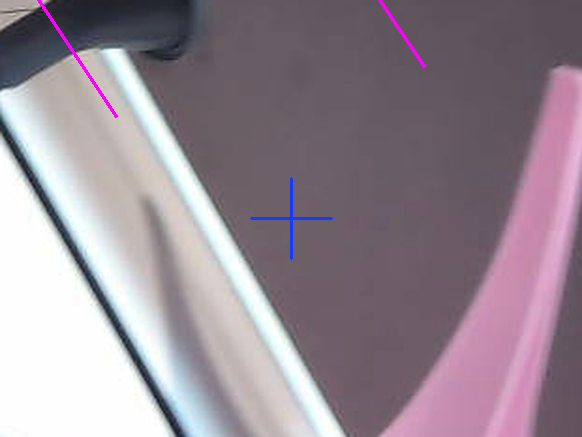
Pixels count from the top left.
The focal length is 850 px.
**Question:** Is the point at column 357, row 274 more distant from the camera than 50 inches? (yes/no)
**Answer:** no

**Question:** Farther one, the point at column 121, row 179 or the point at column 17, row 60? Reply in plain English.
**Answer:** The point at column 121, row 179, it's more distant.

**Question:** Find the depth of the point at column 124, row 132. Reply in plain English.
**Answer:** Maybe 24.4 inches.

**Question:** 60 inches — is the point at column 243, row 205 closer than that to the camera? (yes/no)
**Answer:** yes

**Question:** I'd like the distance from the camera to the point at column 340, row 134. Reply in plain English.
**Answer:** About 22.5 inches from the camera.

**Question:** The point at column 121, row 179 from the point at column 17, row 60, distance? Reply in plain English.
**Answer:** roughly 12.9 inches

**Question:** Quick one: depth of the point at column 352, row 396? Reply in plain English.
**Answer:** It's 24.5 inches away.

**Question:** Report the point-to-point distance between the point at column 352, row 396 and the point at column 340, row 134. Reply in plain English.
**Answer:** roughly 7.6 inches

